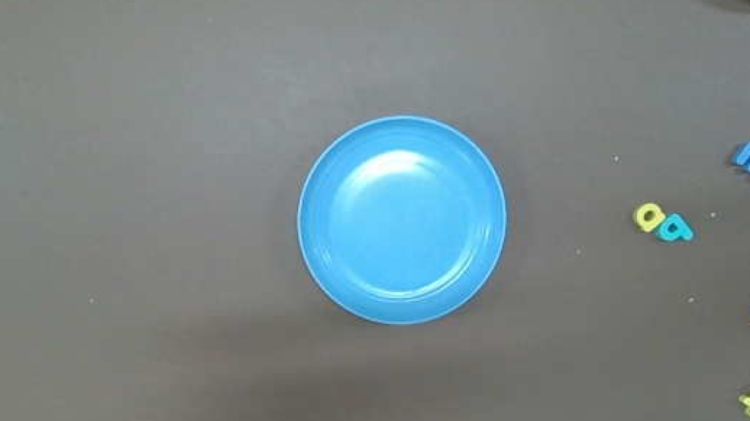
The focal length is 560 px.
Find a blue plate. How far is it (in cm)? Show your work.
Location: (401, 214)
Endpoints: (298, 219), (506, 219)
Span in the image = 506 - 298 = 208 px
Physical span ≈ 19.5 cm
Depth = focal length · physical span / span in the image = 560 · 19.5 / 208 = 52.5 cm
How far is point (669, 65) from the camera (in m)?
0.526
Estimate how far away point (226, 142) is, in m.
0.546
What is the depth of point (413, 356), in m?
0.576
